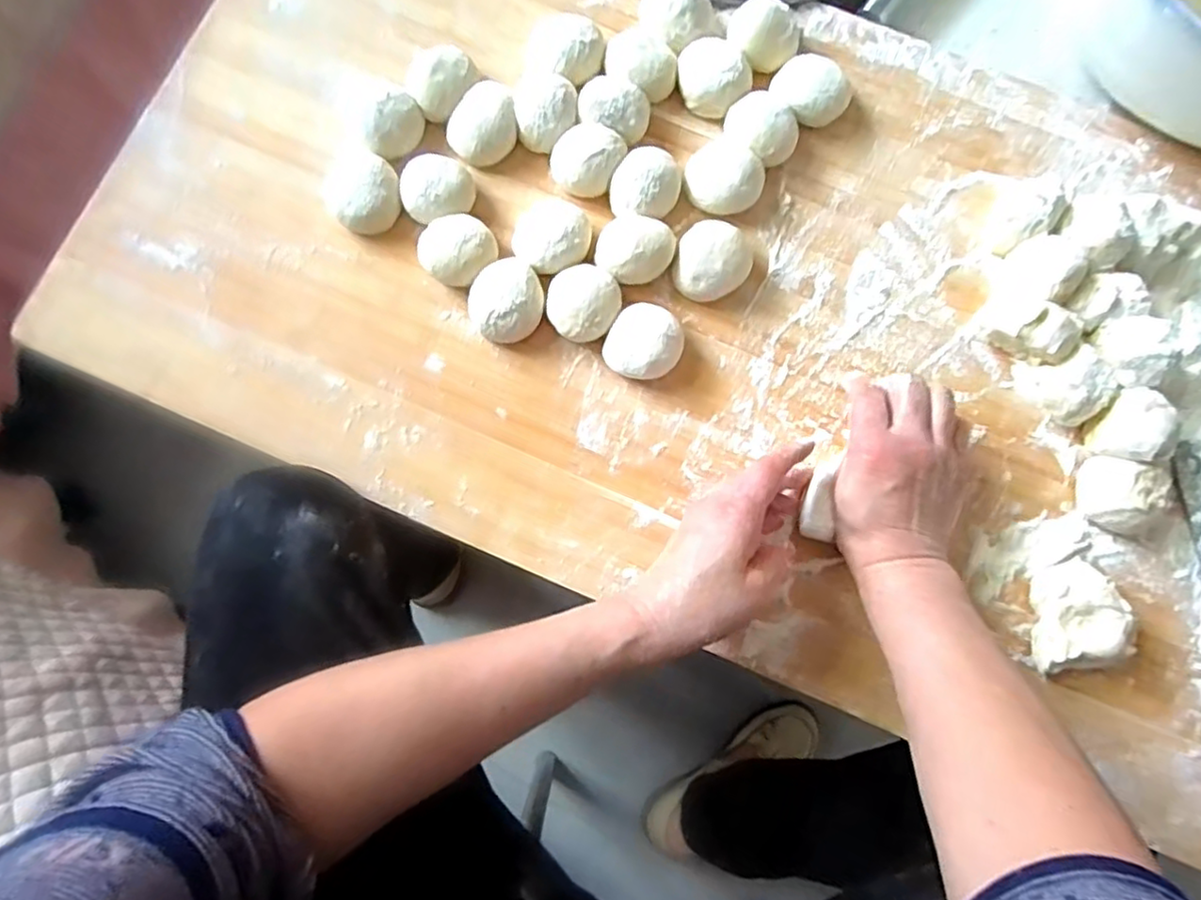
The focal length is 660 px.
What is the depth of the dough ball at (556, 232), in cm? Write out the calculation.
Edges: (512, 236), (592, 236)
True span ~ 5.7 cm
Span in pixels = 592 - 512 = 80 px
Distance = focal length * true span / span in pixels = 660 * 5.7 / 80 = 47.0 cm
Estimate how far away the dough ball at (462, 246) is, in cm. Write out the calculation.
Edges: (429, 274), (482, 222)
True span ~ 5.3 cm
Span in pixels = sqrt((482 - 429)**2 + (274 - 222)**2) = 74 px
Distance = focal length * true span / span in pixels = 660 * 5.3 / 74 = 47.3 cm
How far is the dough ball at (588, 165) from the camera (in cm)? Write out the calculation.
Edges: (603, 125), (567, 193)
True span ~ 5.6 cm
Span in pixels = sqrt((603 - 567)**2 + (193 - 125)**2) = 77 px
Distance = focal length * true span / span in pixels = 660 * 5.6 / 77 = 48.0 cm
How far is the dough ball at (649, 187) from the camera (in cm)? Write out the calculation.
Edges: (650, 145), (650, 217)
True span ~ 5.2 cm
Span in pixels = 217 - 145 = 72 px
Distance = focal length * true span / span in pixels = 660 * 5.2 / 72 = 47.7 cm
